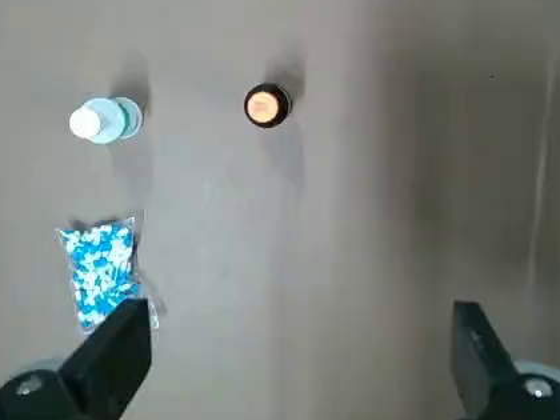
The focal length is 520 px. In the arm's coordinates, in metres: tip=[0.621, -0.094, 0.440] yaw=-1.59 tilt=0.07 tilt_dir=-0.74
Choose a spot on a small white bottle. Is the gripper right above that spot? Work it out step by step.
Small white bottle: pixel (103, 122)
Going straight down, the gripper lands at: (312, 158)
Offset right in the image ≈ -0.202 m
Offset up in the image ≈ 0.046 m
Image right, in the arm's axes = (cos(yaw), sin(yaw)) = (cos(-1.59), sin(-1.59)) = (-0.019, -1.000)
Image up, in the arm's axes = (-sin(yaw), cos(yaw)) = (1.000, -0.019)
Move = offset right × image right + offset up × image up = -0.202 × (-0.019, -1.000) + 0.046 × (1.000, -0.019) = (0.050, 0.201) m
Goal = tip + move = (0.621, -0.094) + (0.050, 0.201) = (0.671, 0.107) m
Distance to move = √(0.050² + 0.201²) = 0.207 m
Lined up (within 0.02 m)? 0.207 ≥ 0.02, so no
